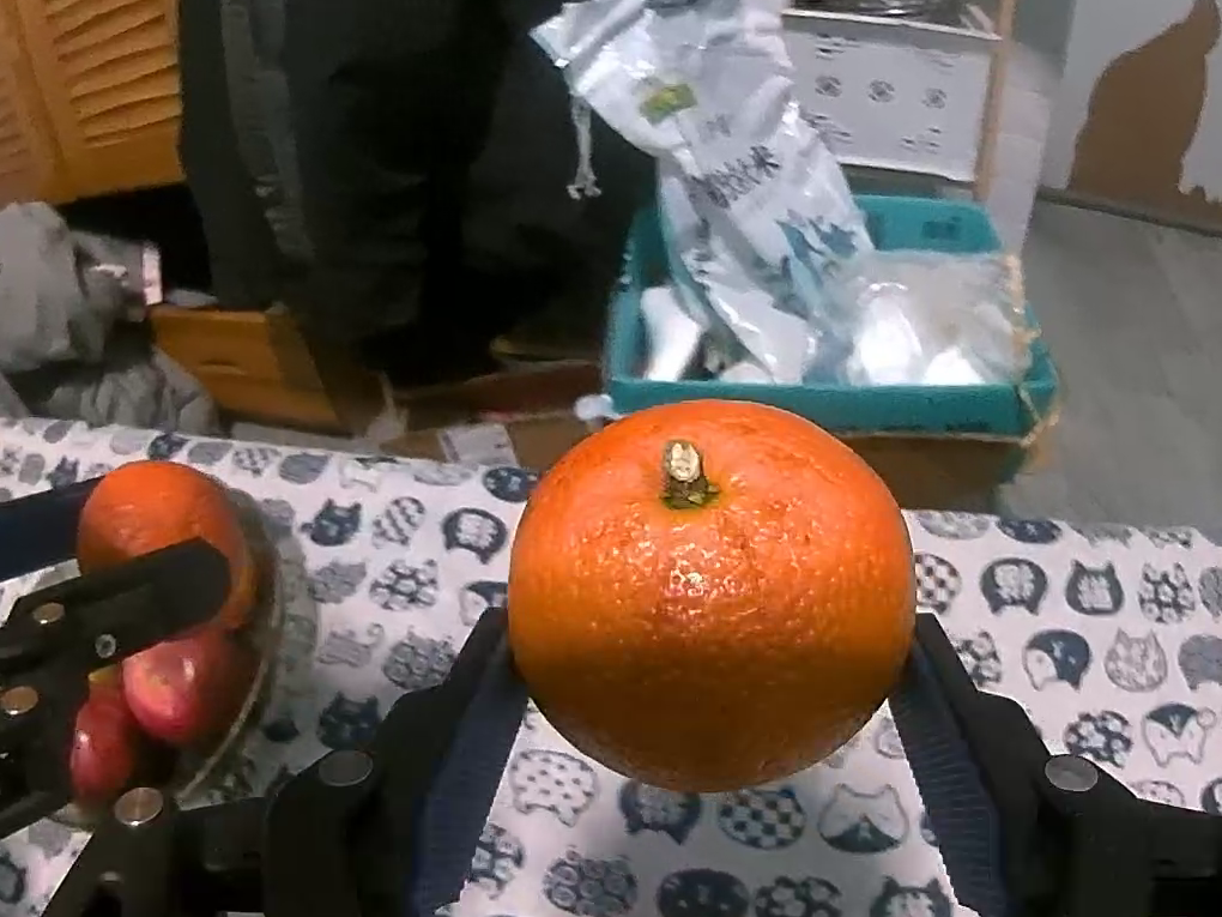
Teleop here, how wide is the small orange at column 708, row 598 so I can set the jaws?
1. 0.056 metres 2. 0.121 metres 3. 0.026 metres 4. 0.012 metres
1
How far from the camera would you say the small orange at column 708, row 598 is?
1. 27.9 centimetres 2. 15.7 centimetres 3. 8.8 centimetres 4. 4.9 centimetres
3
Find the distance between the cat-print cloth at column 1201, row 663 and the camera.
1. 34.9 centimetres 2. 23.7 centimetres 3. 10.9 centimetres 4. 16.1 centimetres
1
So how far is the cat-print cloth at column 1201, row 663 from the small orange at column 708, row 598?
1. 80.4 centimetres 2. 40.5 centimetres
2
